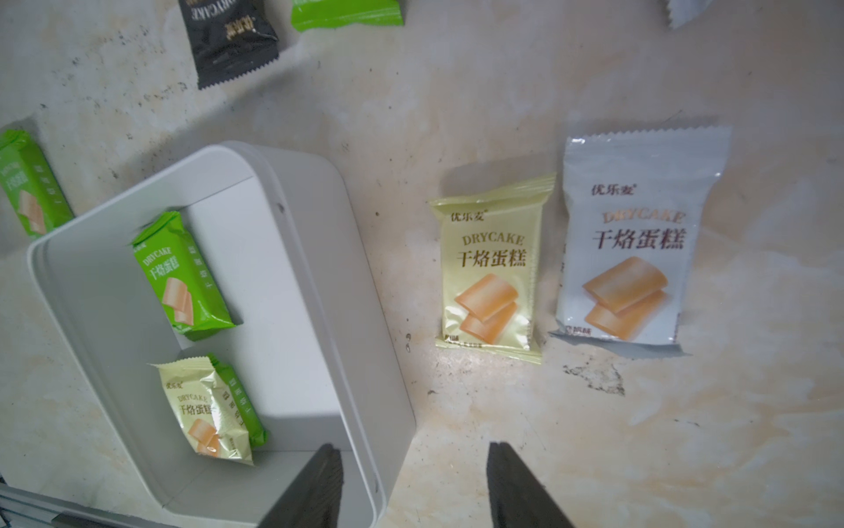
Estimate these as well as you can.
How much should the hand move in the plane normal to the approach direction to point right at the white packet at pixel (637, 178)?
A) right: 85mm, then down: 68mm B) right: 85mm, then up: 68mm C) left: 85mm, then down: 68mm D) left: 85mm, then up: 68mm
=> B)
how far is the pale yellow packet at pixel (200, 398) off the gripper centerline, left or right?
A) left: 145mm B) right: 145mm
=> A)
Is the gripper to the left of the white storage box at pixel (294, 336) in the image?
A) Yes B) No
=> B)
How far away along the pointing direction is the pale yellow packet at pixel (200, 398) from the gripper fingertips?
A) 131mm B) 79mm
=> B)
What's the range from the camera to the white storage box?
A) 199mm B) 405mm
=> A)
Would the white packet at pixel (637, 178) remain out ahead of the end effector after it moves 100mm forward?
A) No B) Yes
=> A)
